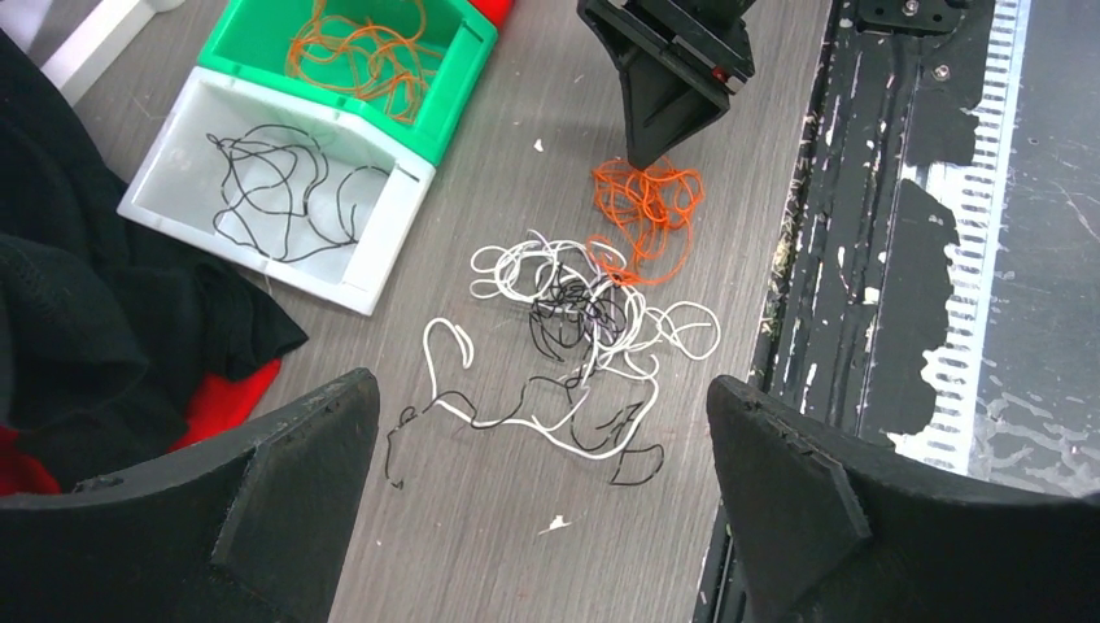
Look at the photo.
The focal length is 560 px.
(1) Is the white bin at (376, 261) less wide than 7 centimetres?
A: No
B: Yes
Solution: A
(2) In the frame, which way do you look from the white bin at (376, 261) to find the green bin at (453, 104): down or up?
A: up
B: down
Solution: A
